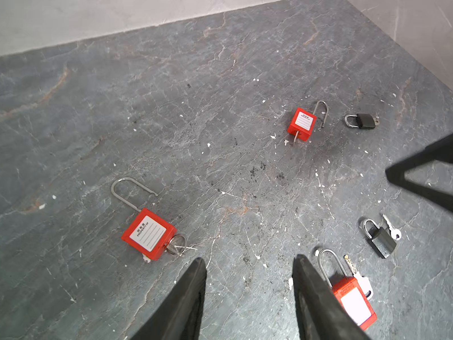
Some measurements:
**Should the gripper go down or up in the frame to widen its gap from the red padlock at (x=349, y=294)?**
up

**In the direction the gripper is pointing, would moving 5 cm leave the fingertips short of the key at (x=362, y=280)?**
Yes.

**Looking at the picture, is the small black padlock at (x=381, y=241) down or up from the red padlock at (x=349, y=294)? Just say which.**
up

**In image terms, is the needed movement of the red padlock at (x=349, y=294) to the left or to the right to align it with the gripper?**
left

